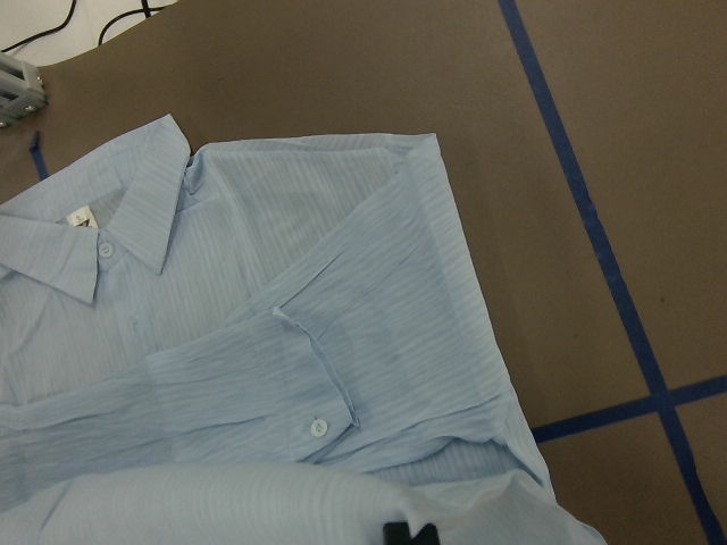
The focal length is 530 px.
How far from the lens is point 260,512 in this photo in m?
0.207

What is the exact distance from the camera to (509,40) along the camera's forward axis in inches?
13.98

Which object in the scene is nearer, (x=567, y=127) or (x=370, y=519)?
(x=370, y=519)

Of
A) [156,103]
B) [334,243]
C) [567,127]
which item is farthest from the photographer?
[156,103]

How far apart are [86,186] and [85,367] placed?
0.149 metres

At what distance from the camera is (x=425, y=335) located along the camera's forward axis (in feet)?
1.147

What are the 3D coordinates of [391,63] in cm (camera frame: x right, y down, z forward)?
(1.9, -14.9, 37.7)

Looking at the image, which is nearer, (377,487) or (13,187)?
(377,487)

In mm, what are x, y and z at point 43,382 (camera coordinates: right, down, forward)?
(-270, 93, 440)

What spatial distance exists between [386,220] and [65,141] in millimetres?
295

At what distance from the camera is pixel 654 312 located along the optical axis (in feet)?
1.051

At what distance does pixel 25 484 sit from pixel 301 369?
0.267m

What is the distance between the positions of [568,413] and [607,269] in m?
0.094

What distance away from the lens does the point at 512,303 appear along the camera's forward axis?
0.343m

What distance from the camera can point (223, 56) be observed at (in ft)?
1.361

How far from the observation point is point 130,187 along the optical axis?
425 mm

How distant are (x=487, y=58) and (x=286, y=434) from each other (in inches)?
11.70

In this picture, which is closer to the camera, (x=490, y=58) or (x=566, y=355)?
(x=566, y=355)

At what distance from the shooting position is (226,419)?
39.0 cm

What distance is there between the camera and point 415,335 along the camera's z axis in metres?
0.352

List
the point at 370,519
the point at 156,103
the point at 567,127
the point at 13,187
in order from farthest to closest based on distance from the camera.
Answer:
the point at 13,187 → the point at 156,103 → the point at 567,127 → the point at 370,519

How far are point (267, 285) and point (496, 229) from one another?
169 millimetres

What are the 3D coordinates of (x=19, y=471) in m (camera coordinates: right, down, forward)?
(-0.289, 0.168, 0.438)
